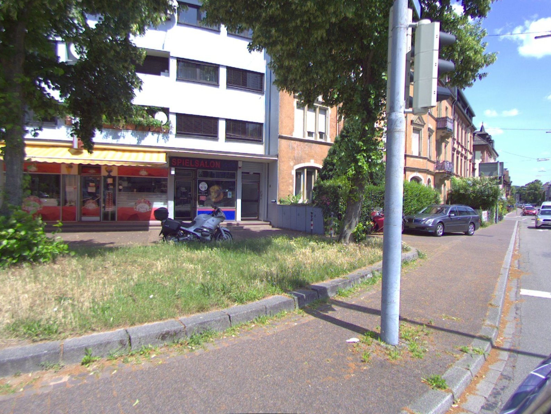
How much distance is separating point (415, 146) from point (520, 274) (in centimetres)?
1831

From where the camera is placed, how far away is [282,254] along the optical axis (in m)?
7.49

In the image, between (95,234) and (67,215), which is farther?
(67,215)

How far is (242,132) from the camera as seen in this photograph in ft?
59.6

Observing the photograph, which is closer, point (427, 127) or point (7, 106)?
point (7, 106)

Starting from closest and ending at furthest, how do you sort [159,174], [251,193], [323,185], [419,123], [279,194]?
[323,185] → [159,174] → [279,194] → [251,193] → [419,123]

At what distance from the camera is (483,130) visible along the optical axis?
5799 centimetres

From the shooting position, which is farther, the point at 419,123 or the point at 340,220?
the point at 419,123

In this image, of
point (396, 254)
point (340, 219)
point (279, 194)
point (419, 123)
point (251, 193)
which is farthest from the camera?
point (419, 123)

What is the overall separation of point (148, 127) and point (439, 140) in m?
23.7

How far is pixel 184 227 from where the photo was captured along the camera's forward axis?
975 centimetres

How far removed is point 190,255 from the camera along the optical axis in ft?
21.9

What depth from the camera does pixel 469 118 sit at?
3973cm

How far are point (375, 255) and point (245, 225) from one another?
10.2m

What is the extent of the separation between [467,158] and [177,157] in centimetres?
3626

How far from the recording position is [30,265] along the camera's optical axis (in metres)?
5.47

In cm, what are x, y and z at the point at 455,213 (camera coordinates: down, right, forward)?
(30, 841, 1622)

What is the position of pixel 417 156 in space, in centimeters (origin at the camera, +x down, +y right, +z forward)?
(-348, 1010, 2455)

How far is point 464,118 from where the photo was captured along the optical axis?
38394 mm

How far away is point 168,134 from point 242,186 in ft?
19.6

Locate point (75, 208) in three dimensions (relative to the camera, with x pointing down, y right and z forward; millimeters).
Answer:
(82, -9136, 15388)

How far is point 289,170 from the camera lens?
18232 mm

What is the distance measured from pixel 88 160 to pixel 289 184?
954 centimetres
